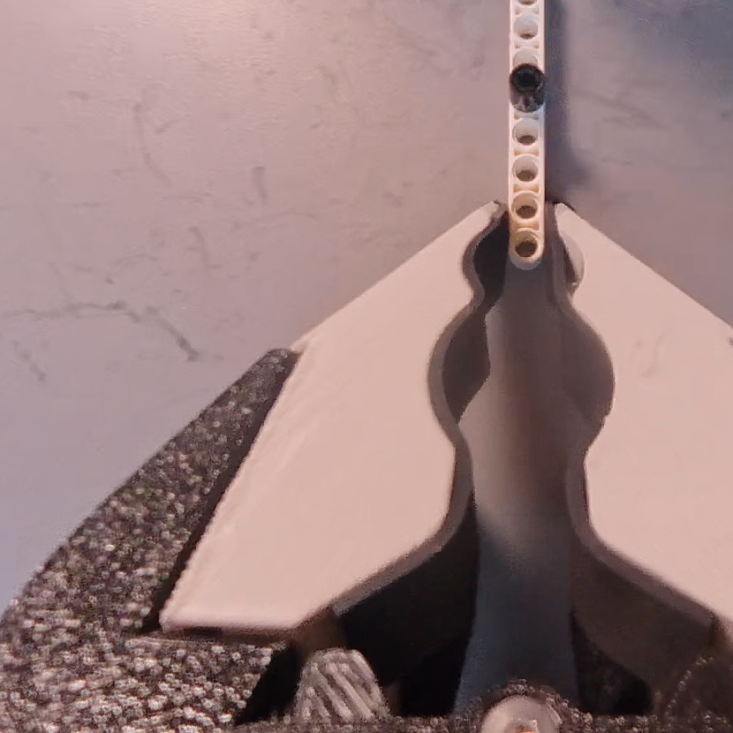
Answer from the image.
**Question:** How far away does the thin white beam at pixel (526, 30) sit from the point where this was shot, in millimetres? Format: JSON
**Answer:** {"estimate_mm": 148}

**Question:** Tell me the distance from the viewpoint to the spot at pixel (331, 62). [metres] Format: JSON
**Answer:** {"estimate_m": 0.160}

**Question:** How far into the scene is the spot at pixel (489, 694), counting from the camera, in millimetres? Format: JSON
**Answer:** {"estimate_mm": 145}

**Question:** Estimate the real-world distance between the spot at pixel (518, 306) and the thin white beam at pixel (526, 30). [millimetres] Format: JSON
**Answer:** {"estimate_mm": 62}

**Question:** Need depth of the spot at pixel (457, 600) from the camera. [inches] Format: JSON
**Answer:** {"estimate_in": 3.0}

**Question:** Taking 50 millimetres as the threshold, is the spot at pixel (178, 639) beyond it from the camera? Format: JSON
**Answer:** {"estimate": true}

